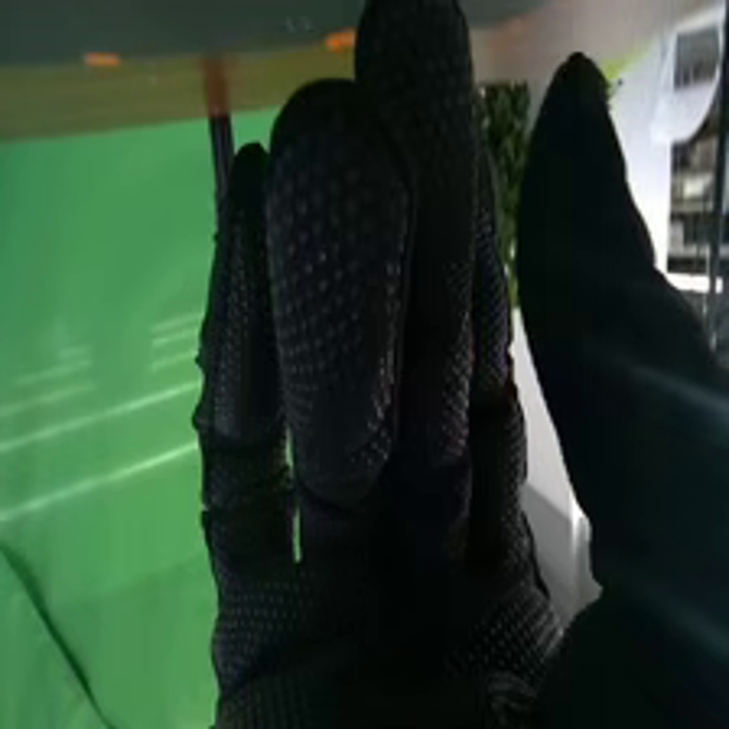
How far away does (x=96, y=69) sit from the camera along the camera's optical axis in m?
0.232

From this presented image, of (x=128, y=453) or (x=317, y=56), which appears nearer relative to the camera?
(x=317, y=56)

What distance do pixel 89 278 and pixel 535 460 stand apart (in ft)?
10.228

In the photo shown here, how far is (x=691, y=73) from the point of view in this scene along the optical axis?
2.075 meters

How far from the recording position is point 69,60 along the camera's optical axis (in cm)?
21.7

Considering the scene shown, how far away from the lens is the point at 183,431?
3.953 ft

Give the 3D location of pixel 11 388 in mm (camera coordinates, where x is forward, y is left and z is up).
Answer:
(1021, 998, -42)

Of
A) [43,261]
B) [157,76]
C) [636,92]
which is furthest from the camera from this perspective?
[636,92]

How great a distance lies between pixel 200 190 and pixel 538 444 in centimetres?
288.7

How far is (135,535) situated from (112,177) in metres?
0.638

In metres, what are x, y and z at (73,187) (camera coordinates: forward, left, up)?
(1.000, 0.810, 0.271)

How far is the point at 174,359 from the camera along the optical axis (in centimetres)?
115.9

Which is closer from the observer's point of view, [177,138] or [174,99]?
[174,99]

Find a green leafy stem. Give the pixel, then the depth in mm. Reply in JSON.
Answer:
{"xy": [506, 138], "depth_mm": 2645}

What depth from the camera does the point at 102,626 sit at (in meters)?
1.197

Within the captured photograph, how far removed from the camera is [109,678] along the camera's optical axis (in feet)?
4.018

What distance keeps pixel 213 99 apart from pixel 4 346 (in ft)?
3.621

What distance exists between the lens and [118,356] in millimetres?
1103
